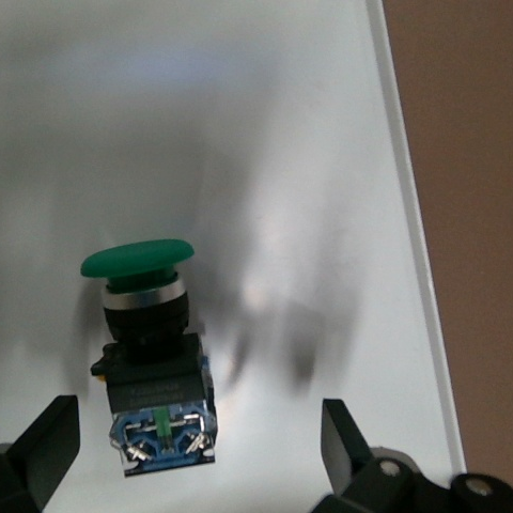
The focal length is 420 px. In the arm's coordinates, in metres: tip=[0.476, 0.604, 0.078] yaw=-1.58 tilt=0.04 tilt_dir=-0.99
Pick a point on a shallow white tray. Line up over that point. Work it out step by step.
Shallow white tray: at (61, 130)
Spot straight below the gripper: (204, 408)
Gap right in the picture ≈ -0.054 m
Gap up in the picture ≈ 0.111 m
Picture right, in the arm's axes = (cos(yaw), sin(yaw)) = (cos(-1.58), sin(-1.58)) = (-0.009, -1.000)
Picture up, in the arm's axes = (-sin(yaw), cos(yaw)) = (1.000, -0.009)
Move = gap right × picture right + gap up × picture up = -0.054 × (-0.009, -1.000) + 0.111 × (1.000, -0.009) = (0.111, 0.053) m
New position = tip + move = (0.476, 0.604) + (0.111, 0.053) = (0.587, 0.657) m
Length of the move = √(0.111² + 0.053²) = 0.123 m
Lined up already (within 0.02 m)? 0.123 ≥ 0.02, so no
